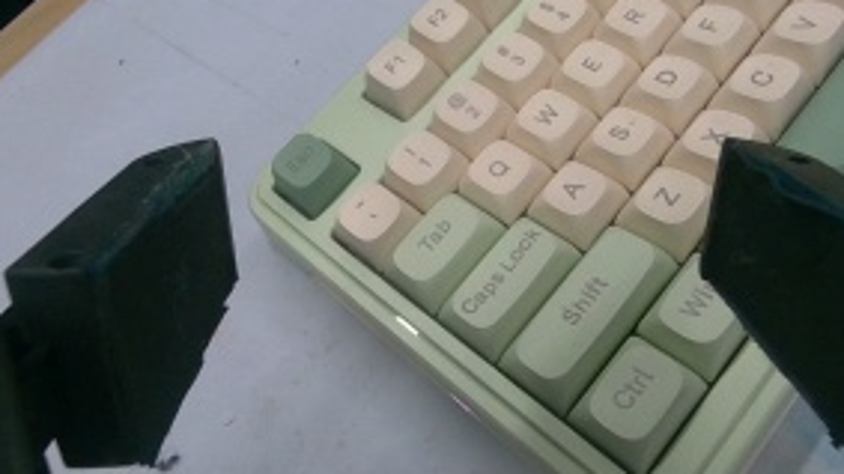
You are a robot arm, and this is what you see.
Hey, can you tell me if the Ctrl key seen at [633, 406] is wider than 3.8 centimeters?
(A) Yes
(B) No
(B) No

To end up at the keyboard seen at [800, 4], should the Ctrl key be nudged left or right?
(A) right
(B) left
(A) right

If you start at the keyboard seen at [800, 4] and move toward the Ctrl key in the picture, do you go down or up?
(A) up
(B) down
(B) down

